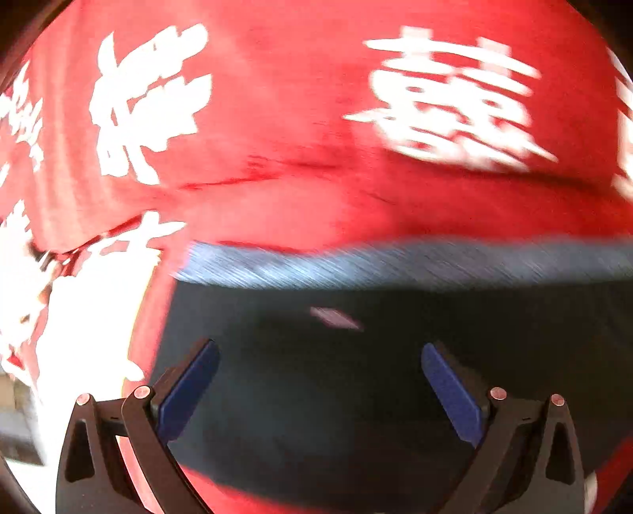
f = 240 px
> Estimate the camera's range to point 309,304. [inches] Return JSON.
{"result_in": 6.2}
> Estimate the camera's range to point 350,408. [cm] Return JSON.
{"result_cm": 12.4}
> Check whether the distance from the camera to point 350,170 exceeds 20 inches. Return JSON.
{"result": false}
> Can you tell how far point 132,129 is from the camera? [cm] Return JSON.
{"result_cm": 17.9}
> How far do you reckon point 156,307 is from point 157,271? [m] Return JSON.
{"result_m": 0.045}
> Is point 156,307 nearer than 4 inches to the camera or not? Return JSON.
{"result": false}
